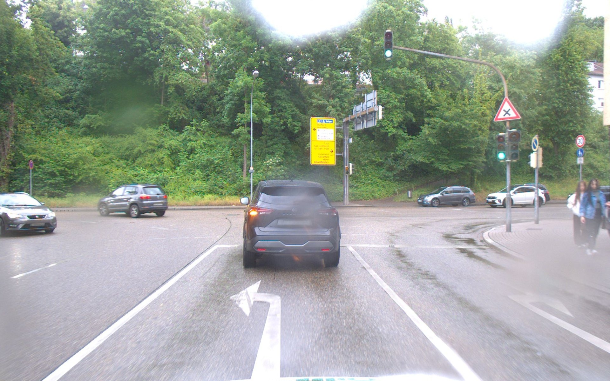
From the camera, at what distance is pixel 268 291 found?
27.9 ft

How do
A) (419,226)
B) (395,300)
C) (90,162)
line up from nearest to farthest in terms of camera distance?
(395,300) → (419,226) → (90,162)

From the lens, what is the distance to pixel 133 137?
51954 mm

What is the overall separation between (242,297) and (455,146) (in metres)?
40.0

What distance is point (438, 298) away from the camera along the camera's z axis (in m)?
7.39

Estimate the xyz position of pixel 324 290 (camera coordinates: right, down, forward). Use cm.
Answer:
(22, 148, 765)

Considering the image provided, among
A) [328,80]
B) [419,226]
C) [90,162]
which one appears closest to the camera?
[419,226]

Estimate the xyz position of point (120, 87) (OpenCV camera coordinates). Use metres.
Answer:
(-19.74, -9.92, 53.37)

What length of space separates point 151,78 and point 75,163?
18650 mm

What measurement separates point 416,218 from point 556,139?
30.9 metres

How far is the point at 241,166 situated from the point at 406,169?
15332 millimetres

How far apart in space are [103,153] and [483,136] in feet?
110

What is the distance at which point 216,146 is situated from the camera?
47351mm

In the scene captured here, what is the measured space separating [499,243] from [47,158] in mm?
37136

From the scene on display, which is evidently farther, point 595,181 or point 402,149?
point 402,149

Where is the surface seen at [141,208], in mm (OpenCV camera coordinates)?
(-8586, 1002, 26158)

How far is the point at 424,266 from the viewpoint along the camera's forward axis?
405 inches

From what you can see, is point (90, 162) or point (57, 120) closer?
point (90, 162)

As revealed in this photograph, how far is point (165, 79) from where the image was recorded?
157ft

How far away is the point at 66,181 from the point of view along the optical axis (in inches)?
1550

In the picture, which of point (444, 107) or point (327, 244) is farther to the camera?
point (444, 107)

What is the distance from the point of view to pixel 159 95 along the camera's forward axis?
176 ft

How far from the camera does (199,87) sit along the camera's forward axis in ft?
194
